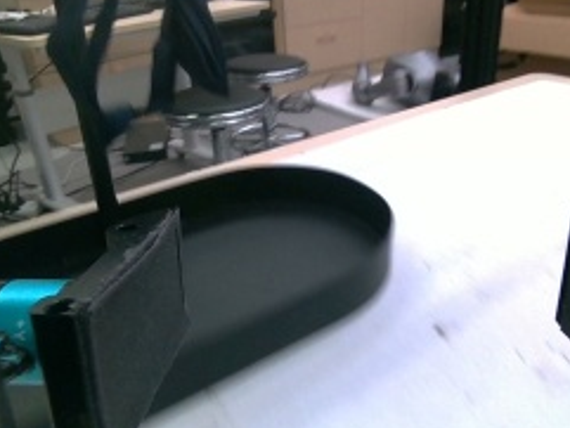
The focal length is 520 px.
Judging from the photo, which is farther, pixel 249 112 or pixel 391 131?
pixel 249 112

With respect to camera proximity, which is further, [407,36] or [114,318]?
[407,36]

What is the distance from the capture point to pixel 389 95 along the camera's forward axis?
2607 mm

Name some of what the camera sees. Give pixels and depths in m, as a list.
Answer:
- tray [294, 251]: 0.329 m

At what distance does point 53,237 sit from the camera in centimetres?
32.0

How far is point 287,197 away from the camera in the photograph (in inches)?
14.91

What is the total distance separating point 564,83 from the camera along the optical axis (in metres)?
0.645

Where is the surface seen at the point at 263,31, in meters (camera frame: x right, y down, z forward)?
(-0.115, -1.016, 2.879)

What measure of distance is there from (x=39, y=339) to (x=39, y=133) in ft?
5.919

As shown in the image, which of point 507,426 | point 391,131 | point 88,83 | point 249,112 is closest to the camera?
point 507,426

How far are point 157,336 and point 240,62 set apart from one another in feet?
5.997

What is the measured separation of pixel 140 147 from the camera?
7.757ft

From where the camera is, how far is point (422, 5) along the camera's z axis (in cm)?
342.9

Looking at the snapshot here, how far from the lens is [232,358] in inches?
9.03

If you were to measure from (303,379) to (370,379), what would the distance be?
0.030 metres

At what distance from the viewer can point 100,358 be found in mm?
69

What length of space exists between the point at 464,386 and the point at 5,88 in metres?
2.766

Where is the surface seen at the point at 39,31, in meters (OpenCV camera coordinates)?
(-0.590, -0.439, 1.276)
